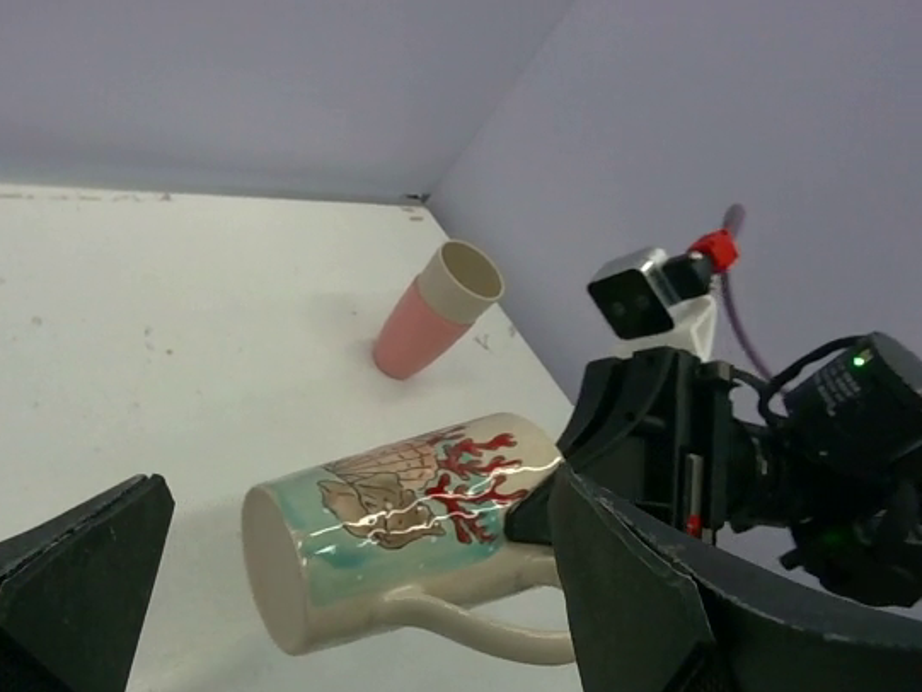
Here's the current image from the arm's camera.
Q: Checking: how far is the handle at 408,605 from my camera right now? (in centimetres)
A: 26.4
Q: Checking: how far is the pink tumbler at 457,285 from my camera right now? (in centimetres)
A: 63.0
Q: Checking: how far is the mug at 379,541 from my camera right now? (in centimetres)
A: 26.4
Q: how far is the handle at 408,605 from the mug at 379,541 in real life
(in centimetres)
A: 2.8
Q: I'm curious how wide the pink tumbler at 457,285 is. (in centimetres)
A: 7.3
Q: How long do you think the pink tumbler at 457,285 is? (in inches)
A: 6.5
